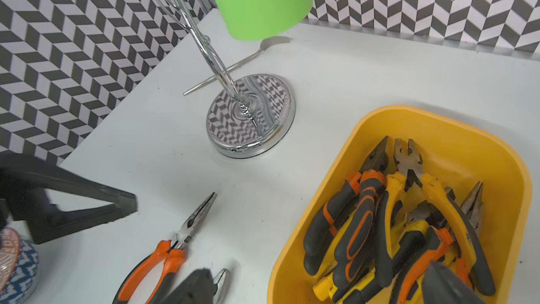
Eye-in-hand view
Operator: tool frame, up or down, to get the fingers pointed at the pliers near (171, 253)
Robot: Shift down.
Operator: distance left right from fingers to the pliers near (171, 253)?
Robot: It comes to 157 millimetres to the left.
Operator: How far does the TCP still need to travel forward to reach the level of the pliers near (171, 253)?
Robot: About 154 millimetres, forward only.
